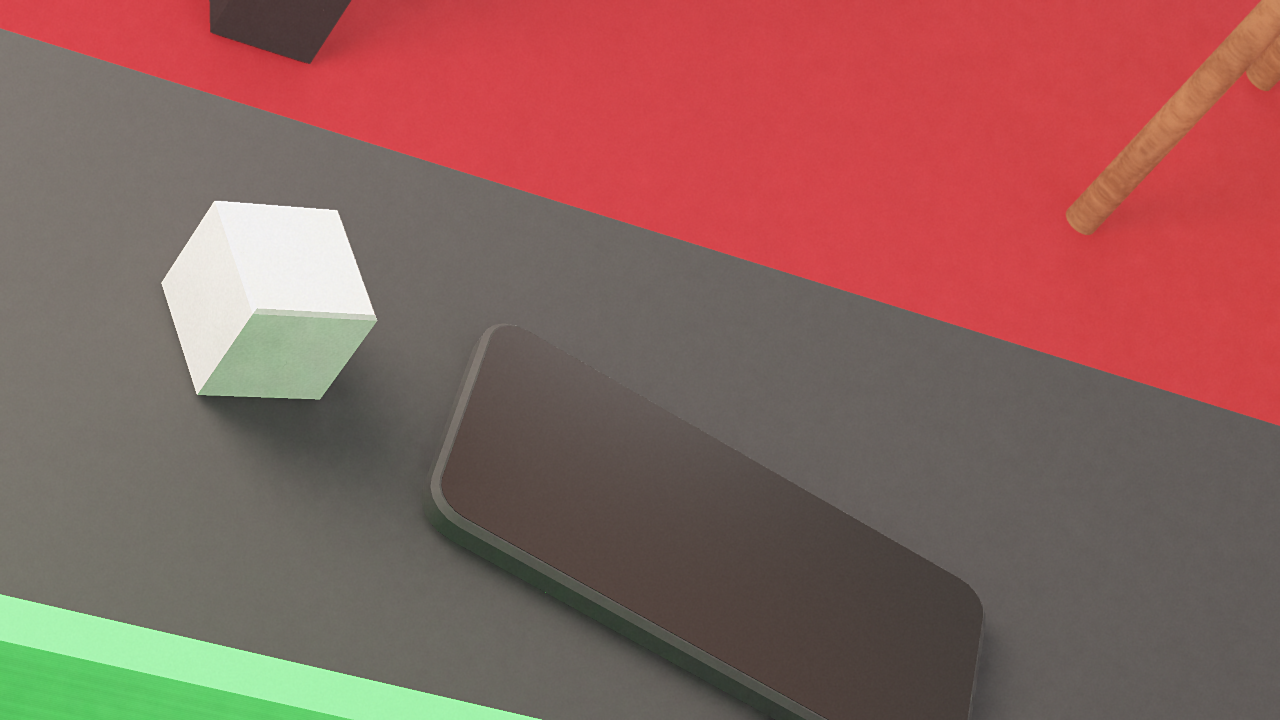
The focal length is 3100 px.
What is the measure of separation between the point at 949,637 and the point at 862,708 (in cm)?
4.3

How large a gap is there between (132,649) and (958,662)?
0.322 metres

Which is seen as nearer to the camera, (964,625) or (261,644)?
(261,644)

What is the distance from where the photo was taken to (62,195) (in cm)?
73.3

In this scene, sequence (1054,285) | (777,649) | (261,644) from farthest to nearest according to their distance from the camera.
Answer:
(1054,285)
(777,649)
(261,644)

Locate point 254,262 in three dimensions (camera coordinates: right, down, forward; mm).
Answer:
(-87, -22, 704)

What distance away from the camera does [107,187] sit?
74.3cm

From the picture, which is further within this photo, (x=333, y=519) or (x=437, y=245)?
(x=437, y=245)

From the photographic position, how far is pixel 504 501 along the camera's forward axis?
0.734 metres

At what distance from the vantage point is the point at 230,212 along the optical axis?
0.710 m

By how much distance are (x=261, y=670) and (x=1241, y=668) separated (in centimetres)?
40.8

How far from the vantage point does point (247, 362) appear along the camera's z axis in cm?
71.0

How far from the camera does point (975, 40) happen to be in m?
2.582

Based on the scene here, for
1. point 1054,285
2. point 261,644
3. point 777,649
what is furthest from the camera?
point 1054,285

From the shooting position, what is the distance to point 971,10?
8.554 ft

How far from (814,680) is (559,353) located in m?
0.104

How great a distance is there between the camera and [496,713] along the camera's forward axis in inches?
21.12

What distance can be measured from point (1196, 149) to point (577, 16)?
0.626m

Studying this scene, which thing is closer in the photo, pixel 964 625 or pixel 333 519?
pixel 333 519

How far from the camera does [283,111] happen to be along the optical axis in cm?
208.3

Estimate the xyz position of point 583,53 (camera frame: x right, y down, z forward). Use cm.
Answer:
(-4.2, -22.6, 229.4)

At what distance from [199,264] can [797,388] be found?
185mm

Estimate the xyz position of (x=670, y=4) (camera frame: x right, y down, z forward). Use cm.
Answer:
(2.3, -27.4, 238.9)
